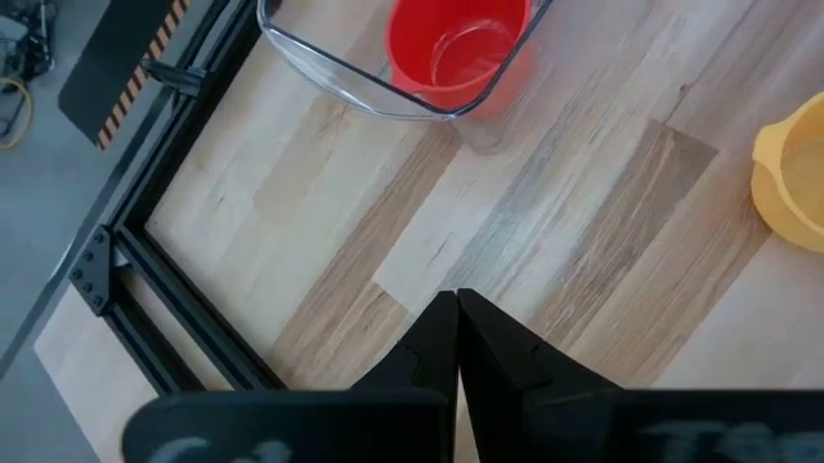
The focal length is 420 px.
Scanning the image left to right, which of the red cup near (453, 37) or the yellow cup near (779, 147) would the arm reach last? the yellow cup
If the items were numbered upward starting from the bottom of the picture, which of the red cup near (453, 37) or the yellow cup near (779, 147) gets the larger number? the red cup
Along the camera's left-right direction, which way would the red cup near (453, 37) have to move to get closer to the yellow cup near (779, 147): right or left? right
